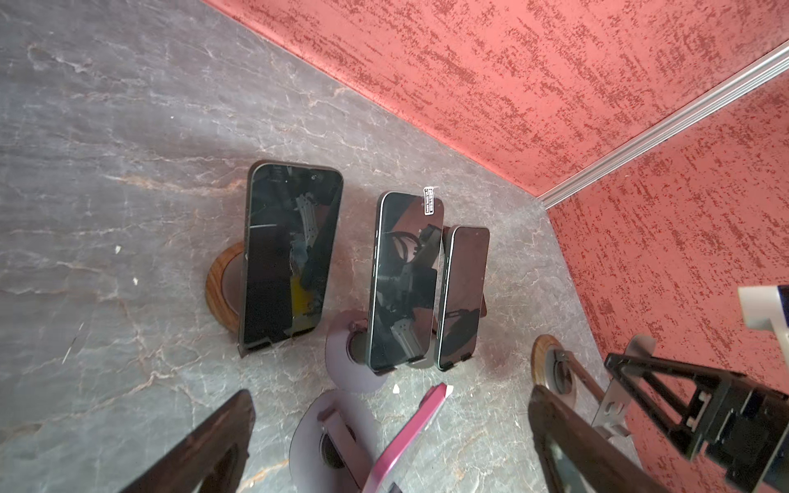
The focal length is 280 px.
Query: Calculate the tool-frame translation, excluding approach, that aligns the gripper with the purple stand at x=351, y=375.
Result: Go 1.6 inches left and 6.3 inches down.
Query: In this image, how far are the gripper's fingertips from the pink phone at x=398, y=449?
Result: approx 2.9 inches
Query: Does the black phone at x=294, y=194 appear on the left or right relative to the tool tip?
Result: Left, that's it.
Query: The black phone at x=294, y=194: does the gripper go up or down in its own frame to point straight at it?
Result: The gripper should go up.
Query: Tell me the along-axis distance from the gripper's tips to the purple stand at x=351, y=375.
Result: Approx. 5.7 inches.
